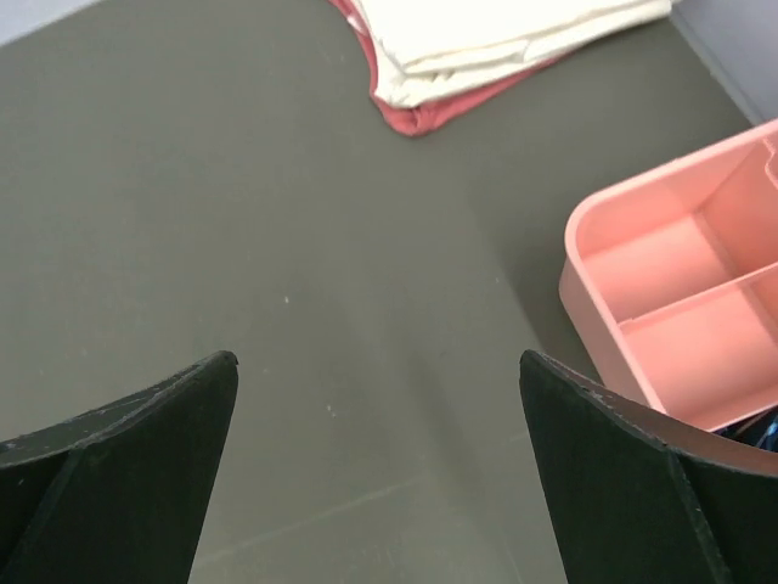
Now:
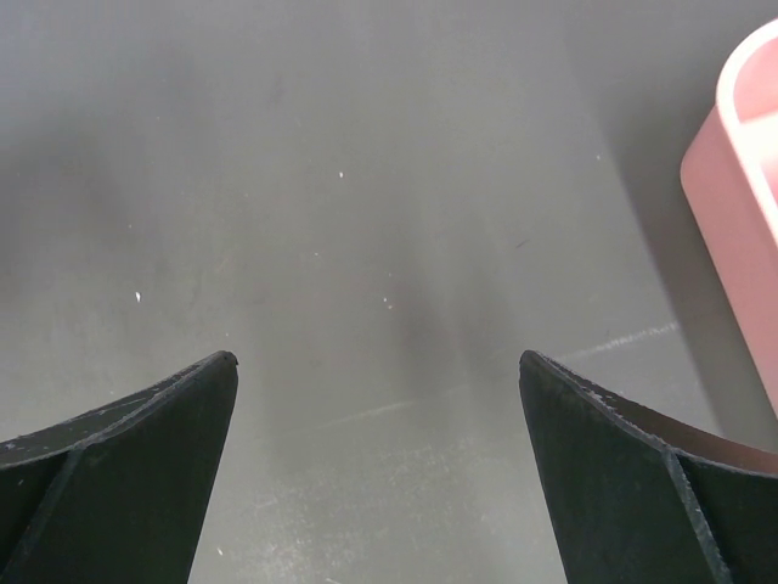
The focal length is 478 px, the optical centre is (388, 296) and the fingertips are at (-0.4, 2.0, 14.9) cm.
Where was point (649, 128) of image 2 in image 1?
[533, 256]
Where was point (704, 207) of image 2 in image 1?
[577, 318]
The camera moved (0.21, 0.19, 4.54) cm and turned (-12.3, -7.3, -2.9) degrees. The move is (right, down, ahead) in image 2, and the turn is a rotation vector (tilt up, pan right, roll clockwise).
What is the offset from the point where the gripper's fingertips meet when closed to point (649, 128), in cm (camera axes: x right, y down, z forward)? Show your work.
Match in image 1: (533, 256)
Lens distortion: small, but there's too little parallax to triangulate reliably
Depth by eye ≈ 25.1 cm
Right of the camera ≈ 13.9 cm
Down from the camera ≈ -8.9 cm
Offset = (right, down, depth) - fingertips = (13.9, -8.9, 25.1) - (-0.4, 2.0, 14.9) = (14.3, -10.9, 10.2) cm
Would the fingertips close on that exact spot? no
